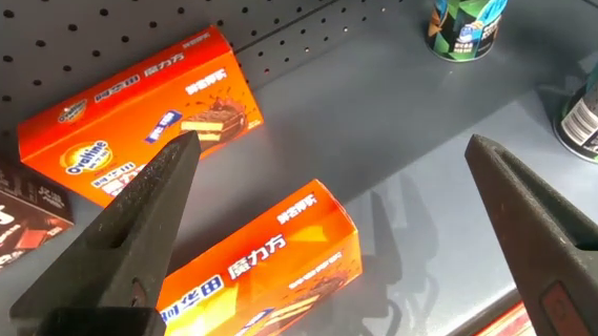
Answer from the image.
> Please tell me the depth of the spot at <277, 22> as seen from the camera. Answer in inches. Leave out the unit.
13.0
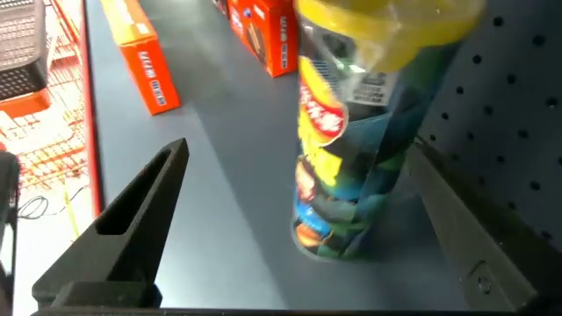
> Please tell me the depth of the spot at <30, 110> as seen from the camera. Answer in inches. Leave out the unit.
25.1
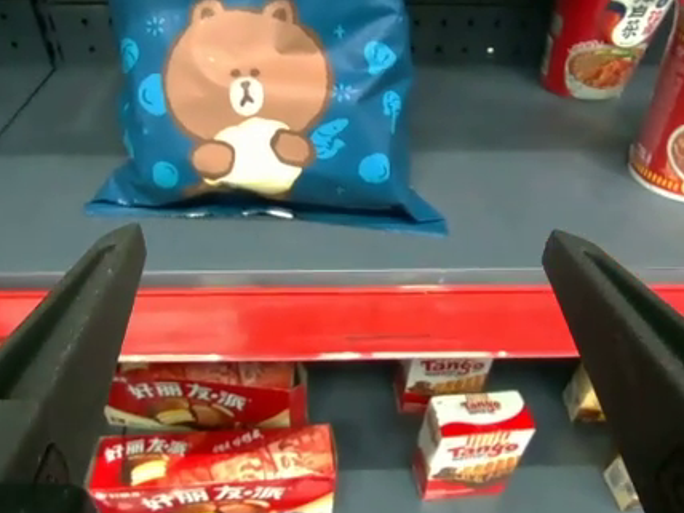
> Please tell me the depth of the spot at <624, 326> as seen from the camera. Answer in inches. Leave out the unit.
3.8
